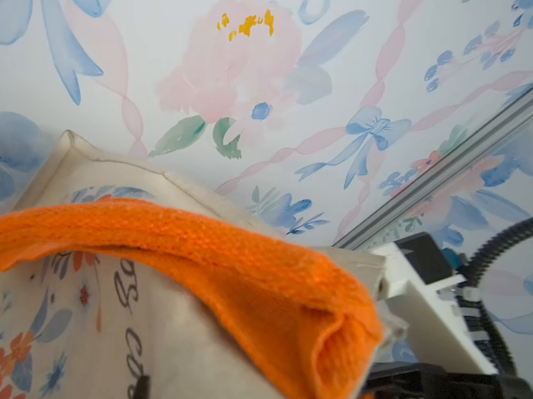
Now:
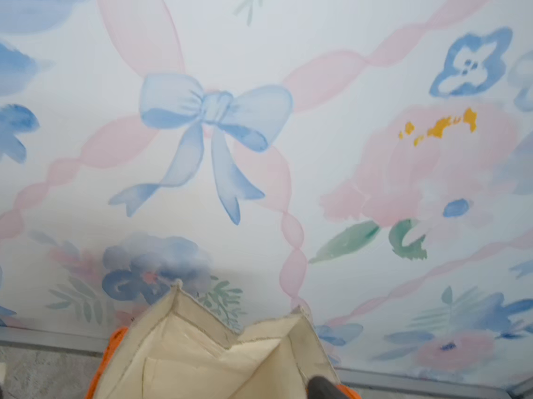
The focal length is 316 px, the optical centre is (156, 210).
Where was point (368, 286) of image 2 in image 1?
[199, 182]
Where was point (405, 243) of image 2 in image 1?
[225, 142]
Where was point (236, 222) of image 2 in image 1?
[76, 102]
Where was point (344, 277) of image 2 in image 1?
[179, 172]
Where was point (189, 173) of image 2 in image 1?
[18, 29]
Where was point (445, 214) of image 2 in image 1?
[253, 116]
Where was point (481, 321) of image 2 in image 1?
[278, 218]
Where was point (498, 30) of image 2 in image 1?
out of view
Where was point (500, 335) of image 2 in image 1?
[289, 230]
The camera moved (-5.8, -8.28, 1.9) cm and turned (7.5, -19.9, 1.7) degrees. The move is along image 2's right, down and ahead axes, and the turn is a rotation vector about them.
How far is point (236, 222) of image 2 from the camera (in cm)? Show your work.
In image 1: (76, 102)
Lens distortion: small, but non-square pixels can throw off triangulation
Depth ≈ 37.7 cm
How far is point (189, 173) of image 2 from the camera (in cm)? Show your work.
In image 1: (18, 29)
Lens distortion: small, but non-square pixels can throw off triangulation
Depth ≈ 33.6 cm
